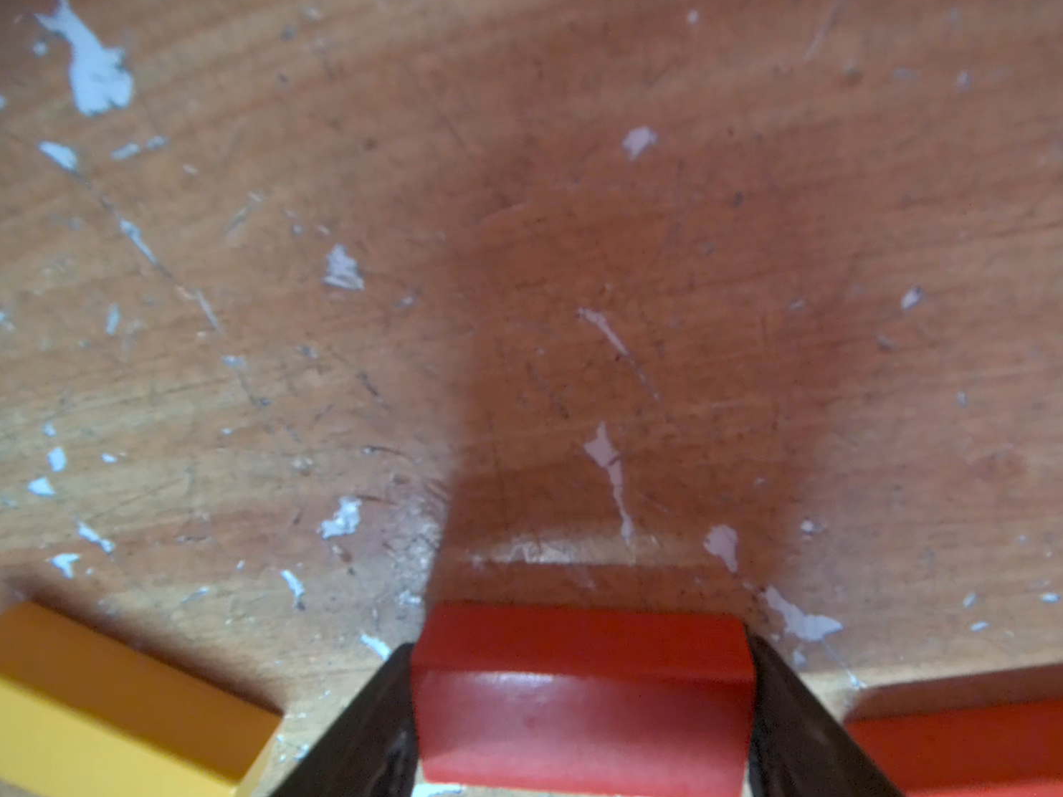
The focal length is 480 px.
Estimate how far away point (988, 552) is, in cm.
8.7
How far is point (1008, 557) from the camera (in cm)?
8.6
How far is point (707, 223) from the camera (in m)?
0.074
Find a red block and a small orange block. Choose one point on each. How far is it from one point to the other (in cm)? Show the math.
Red block: at (560, 699), depth ≈ 8.3 cm
Small orange block: at (62, 712), depth ≈ 9.5 cm
Gap in the image plane ≈ 9.9 cm
Depth gap = 9.5 − 8.3 = 1.2 cm
Distance = √(gap in the image plane² + depth gap²) = √(9.9² + 1.2²) = 10.0 cm
